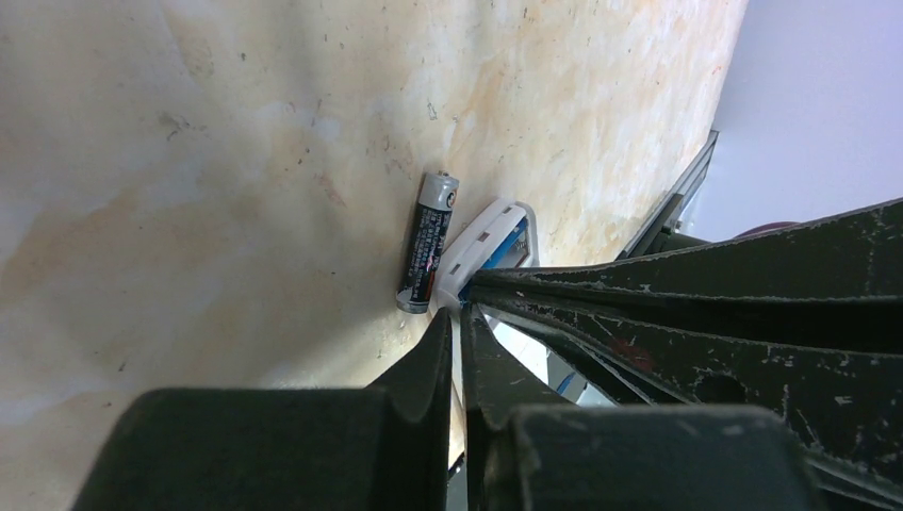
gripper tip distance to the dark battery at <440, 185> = 4.4 centimeters.
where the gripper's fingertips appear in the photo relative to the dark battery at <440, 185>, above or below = Below.
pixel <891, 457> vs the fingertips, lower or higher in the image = Lower.
